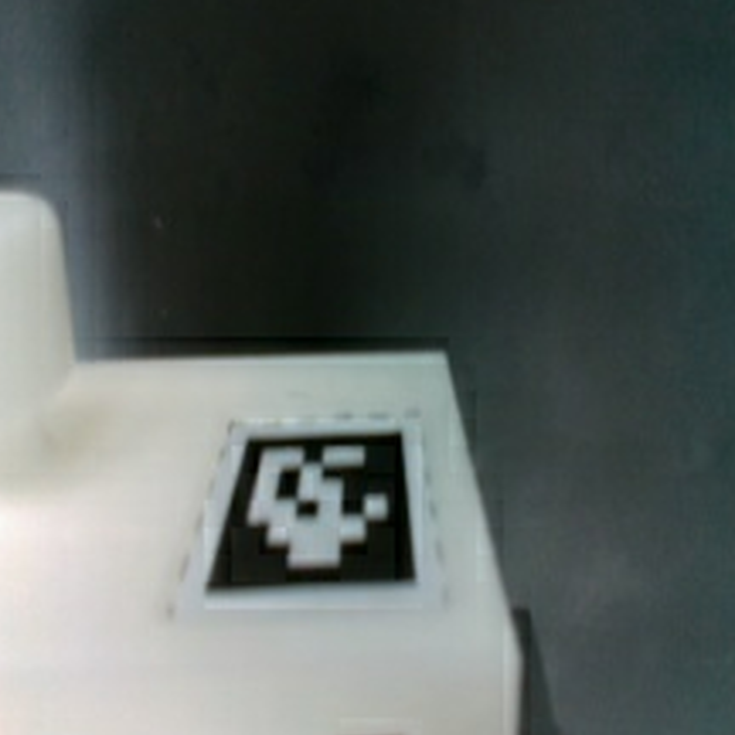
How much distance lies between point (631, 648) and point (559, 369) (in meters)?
0.054

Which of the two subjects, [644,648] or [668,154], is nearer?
[668,154]

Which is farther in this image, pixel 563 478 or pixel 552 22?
pixel 563 478

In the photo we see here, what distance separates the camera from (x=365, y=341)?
5.35 inches

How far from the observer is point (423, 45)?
122 mm

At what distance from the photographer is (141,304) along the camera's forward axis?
0.444ft

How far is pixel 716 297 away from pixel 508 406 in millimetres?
52

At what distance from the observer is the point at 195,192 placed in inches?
5.09

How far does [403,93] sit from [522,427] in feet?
0.187

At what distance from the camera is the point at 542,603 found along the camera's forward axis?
150 millimetres

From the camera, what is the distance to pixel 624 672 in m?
0.154

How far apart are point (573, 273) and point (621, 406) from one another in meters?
0.025

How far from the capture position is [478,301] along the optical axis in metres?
0.133

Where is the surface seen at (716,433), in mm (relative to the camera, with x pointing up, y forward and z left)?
(-10, 139, -90)

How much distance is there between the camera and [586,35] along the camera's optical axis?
0.120 m

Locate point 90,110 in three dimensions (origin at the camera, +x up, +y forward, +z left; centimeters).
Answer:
(3.4, 12.6, 6.5)

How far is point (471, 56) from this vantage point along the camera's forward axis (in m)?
0.122

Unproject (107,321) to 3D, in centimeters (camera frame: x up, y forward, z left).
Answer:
(0.7, 13.6, 6.5)

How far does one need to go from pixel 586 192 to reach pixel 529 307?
0.066 feet

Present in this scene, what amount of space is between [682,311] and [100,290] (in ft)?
0.473
